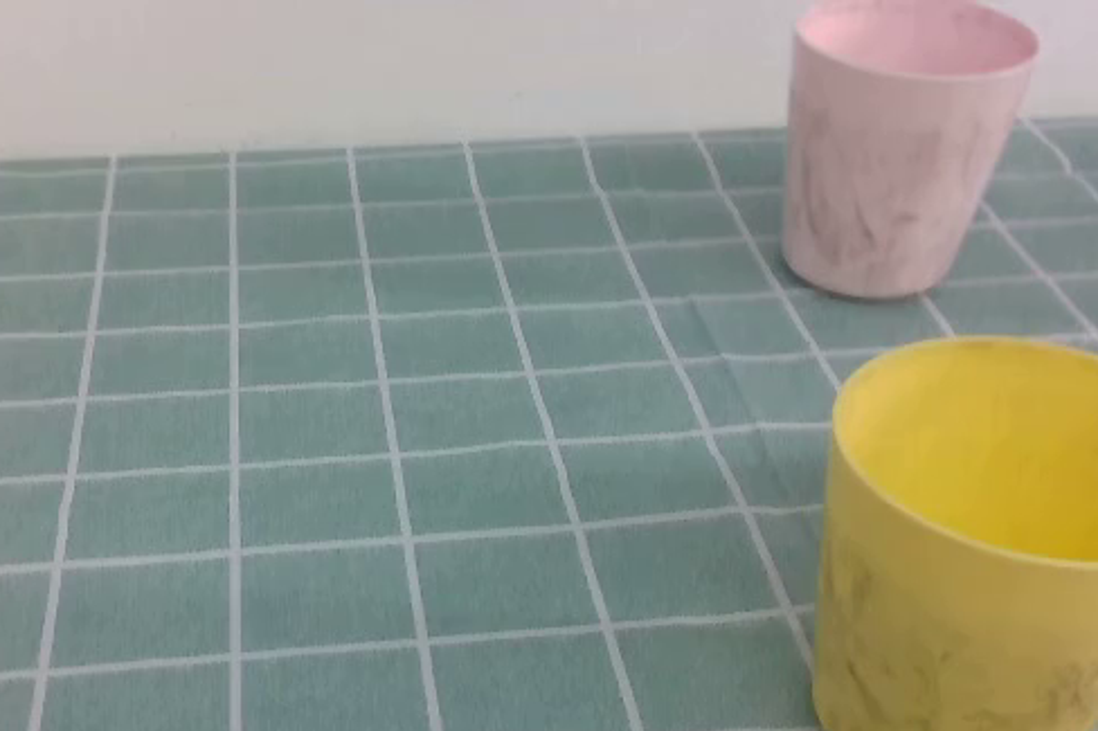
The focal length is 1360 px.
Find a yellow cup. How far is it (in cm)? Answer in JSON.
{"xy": [991, 565], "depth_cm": 25.9}
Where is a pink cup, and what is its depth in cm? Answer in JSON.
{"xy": [898, 142], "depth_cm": 45.0}
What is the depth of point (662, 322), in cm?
49.1
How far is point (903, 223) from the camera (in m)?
0.473
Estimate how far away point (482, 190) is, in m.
0.572
